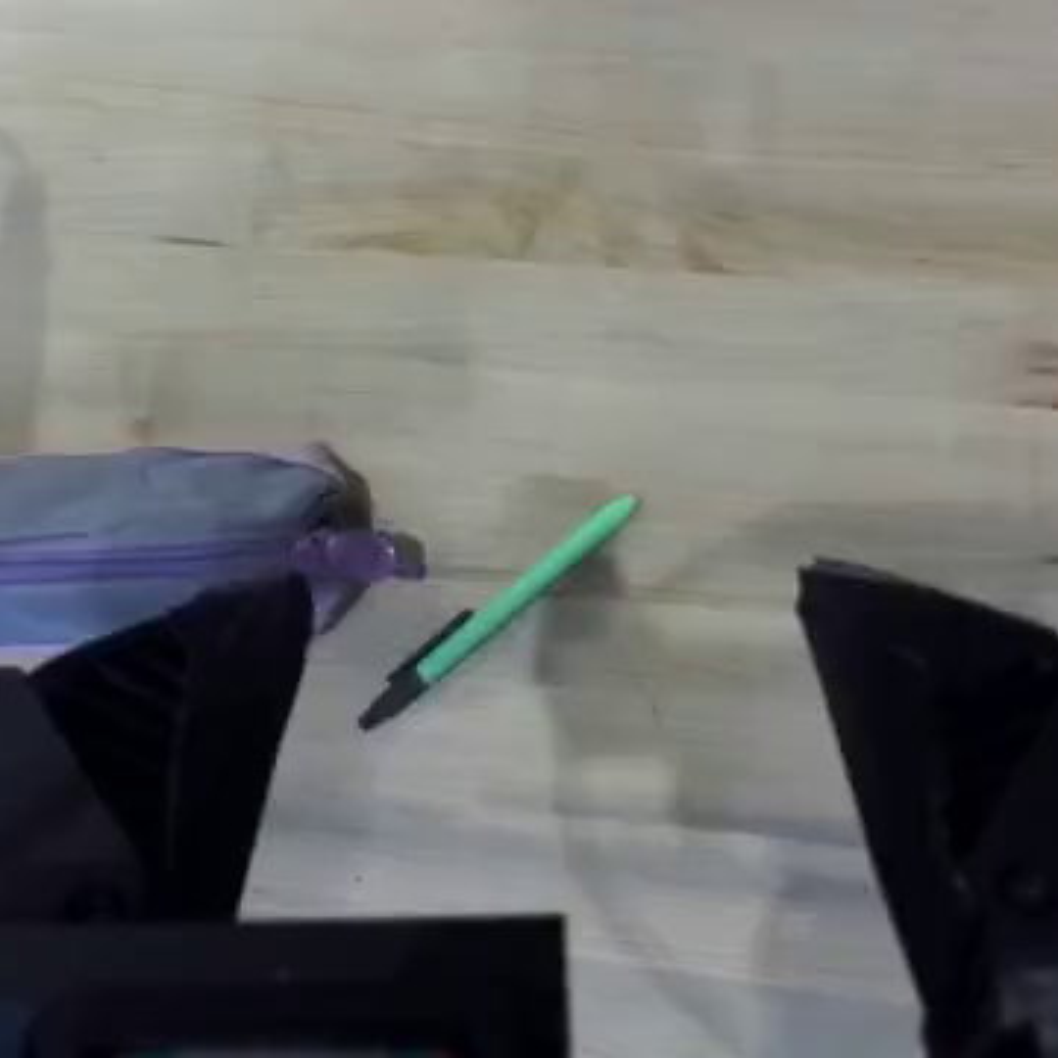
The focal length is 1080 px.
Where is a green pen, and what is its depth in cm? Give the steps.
Position in the image: (498, 612)
Edge pixels: (359, 722), (632, 498)
Apparent size = sqrt((632 - 359)**2 + (722 - 498)**2) = 353 px
Actual size ~ 14.5 cm
Distance from the camera = focal length * actual size / apparent size = 1080 * 14.5 / 353 = 44.4 cm
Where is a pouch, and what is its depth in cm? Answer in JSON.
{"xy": [36, 545], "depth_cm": 36.6}
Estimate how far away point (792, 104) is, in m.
0.443
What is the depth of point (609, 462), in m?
0.442
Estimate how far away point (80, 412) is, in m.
0.473
